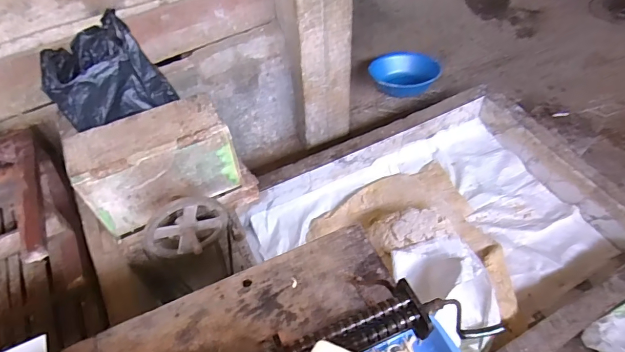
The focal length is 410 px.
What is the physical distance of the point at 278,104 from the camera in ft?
6.724

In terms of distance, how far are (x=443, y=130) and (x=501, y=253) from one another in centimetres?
71.4

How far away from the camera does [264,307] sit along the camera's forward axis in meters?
0.738

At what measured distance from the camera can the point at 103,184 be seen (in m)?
0.945

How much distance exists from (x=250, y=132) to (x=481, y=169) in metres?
1.168

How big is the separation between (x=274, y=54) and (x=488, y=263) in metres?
1.268

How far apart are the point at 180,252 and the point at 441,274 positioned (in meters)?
0.849

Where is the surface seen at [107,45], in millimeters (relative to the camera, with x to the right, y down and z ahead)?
(-495, -314, 1050)

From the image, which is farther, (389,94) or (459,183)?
(389,94)

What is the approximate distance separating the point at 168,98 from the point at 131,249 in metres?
0.398

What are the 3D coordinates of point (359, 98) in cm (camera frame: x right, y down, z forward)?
(28.5, -45.6, 246.5)

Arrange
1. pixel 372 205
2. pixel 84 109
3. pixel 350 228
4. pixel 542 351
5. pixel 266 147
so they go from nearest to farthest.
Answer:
pixel 350 228
pixel 84 109
pixel 542 351
pixel 372 205
pixel 266 147

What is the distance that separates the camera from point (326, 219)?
1817 mm

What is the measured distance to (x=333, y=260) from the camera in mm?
790

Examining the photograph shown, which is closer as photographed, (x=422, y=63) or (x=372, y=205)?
(x=372, y=205)

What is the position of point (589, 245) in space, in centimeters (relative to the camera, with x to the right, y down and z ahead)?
(119.6, 29.8, 170.0)

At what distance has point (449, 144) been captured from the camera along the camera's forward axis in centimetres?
211.0

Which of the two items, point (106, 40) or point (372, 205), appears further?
point (372, 205)

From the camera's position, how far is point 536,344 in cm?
126.6

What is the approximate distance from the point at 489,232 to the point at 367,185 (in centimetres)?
59.8

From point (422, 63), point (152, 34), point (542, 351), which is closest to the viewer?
point (542, 351)

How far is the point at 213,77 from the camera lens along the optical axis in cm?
178.7

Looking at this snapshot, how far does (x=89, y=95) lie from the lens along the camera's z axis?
0.980 metres
